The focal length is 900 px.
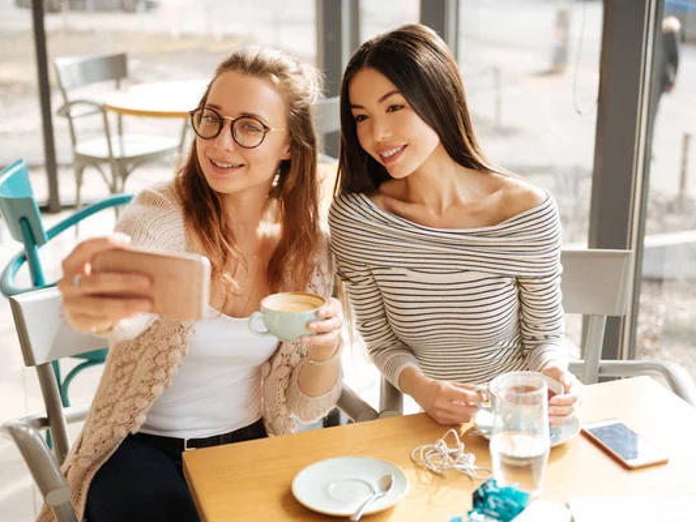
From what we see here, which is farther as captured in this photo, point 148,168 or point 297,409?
point 148,168

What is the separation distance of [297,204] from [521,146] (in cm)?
183

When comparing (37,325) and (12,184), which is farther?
(12,184)

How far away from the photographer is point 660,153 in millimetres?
2458

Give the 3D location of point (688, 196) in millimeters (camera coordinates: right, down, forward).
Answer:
(910, -173, 2413)

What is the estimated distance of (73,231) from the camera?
16.6ft

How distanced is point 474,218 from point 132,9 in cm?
408

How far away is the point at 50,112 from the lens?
5.15m

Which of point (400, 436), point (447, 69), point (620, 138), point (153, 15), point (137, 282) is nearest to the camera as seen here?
point (137, 282)

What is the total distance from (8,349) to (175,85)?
1.68m

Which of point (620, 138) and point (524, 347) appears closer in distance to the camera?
point (524, 347)

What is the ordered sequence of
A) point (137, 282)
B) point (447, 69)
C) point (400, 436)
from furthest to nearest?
point (447, 69) → point (400, 436) → point (137, 282)

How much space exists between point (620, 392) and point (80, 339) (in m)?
1.02

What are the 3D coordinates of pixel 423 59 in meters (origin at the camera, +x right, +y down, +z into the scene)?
(0.14, -0.38, 1.69)

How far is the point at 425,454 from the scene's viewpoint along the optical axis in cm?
138

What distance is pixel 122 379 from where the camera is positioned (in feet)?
5.45

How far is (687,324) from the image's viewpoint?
99.7 inches

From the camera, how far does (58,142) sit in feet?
17.6

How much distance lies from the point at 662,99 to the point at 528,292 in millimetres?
924

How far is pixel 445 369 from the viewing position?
6.09ft

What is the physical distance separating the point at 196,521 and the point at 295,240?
556mm

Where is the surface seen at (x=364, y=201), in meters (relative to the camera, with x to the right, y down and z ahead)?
(0.03, -0.12, 1.80)

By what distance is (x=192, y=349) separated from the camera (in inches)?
64.9
